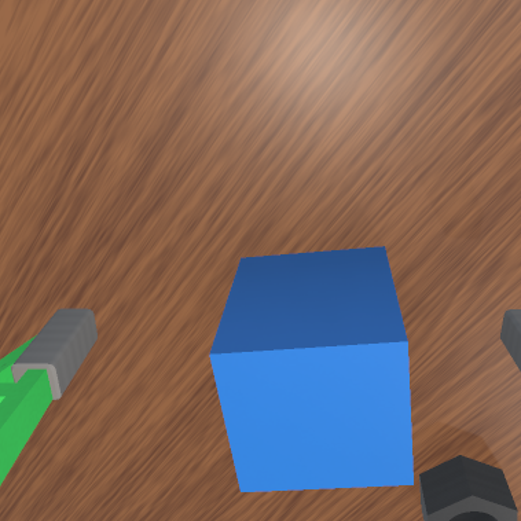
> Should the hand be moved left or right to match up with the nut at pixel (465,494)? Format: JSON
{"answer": "right"}
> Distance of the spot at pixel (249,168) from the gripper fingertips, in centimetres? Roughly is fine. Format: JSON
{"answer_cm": 4}
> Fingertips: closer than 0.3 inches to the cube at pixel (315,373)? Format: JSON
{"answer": false}
